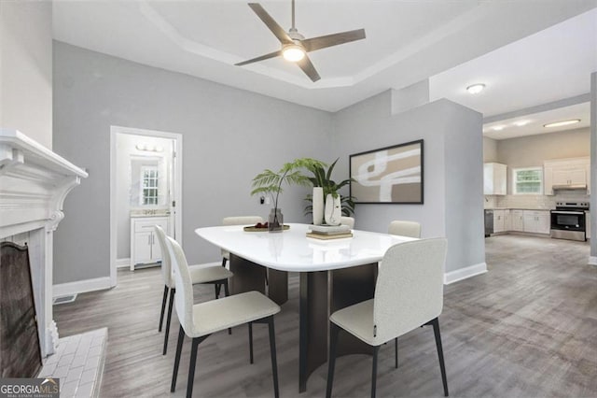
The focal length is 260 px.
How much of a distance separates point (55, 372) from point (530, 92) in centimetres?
735

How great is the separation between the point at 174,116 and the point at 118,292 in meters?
2.36

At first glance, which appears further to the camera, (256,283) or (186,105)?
(186,105)

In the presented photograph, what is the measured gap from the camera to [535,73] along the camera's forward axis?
4125 mm

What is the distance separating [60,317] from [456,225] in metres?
4.56

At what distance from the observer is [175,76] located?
3.63 meters

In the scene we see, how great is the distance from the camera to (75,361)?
62.3 inches

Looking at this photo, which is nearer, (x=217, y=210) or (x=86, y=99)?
(x=86, y=99)

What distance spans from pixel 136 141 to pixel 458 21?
495cm

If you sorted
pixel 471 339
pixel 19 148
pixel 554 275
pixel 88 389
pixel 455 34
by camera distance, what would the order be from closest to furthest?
pixel 19 148, pixel 88 389, pixel 471 339, pixel 455 34, pixel 554 275

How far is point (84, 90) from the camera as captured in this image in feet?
10.0

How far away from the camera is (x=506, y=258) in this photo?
4.73m

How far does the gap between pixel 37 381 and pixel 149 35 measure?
3112 millimetres

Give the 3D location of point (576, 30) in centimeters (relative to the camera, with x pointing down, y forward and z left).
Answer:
(-198, 304, -326)

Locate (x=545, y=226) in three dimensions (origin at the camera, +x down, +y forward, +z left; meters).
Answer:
(0.77, 7.24, -6.92)

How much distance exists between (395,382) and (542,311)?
6.67 feet

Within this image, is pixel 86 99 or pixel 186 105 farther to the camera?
pixel 186 105

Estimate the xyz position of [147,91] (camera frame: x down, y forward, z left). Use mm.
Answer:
(-1441, 3451, 2015)

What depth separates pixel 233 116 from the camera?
4129mm

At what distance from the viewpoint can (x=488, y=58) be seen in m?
3.67

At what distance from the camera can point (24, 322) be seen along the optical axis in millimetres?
1399

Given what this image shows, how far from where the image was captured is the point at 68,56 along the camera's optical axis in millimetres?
2963

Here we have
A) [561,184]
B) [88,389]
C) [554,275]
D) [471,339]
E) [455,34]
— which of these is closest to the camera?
[88,389]
